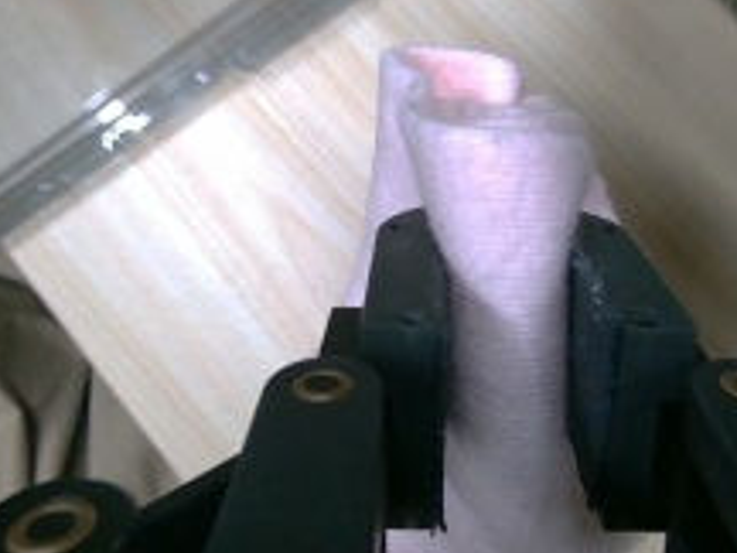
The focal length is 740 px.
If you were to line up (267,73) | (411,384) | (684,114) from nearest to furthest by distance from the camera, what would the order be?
(411,384)
(684,114)
(267,73)

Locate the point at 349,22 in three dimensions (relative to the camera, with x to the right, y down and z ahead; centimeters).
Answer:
(-0.4, -6.5, 18.6)

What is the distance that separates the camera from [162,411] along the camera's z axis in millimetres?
199

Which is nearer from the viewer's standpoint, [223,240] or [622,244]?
[622,244]

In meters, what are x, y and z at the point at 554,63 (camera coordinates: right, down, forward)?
(0.045, -0.052, 0.173)

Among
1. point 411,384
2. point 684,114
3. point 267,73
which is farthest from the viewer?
point 267,73

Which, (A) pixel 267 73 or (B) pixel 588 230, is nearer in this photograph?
(B) pixel 588 230

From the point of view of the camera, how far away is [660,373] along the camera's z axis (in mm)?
76

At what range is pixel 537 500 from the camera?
0.305 ft

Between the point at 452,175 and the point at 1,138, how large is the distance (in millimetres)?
162

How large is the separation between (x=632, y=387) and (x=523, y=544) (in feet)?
0.10

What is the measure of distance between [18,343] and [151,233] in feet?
0.32

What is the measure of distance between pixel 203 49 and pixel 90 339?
8.2 cm

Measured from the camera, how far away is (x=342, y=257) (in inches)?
7.35

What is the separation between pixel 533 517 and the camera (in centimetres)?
9.4

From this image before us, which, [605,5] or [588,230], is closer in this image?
[588,230]

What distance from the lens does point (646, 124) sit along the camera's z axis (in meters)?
0.17

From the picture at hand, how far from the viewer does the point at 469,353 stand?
0.305 feet

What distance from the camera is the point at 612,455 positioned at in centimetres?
8.0

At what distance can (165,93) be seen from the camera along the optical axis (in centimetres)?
19.7

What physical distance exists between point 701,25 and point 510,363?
11.8 centimetres

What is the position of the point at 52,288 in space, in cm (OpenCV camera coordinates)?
(-8.4, 0.3, 20.6)

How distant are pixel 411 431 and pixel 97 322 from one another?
0.14 m
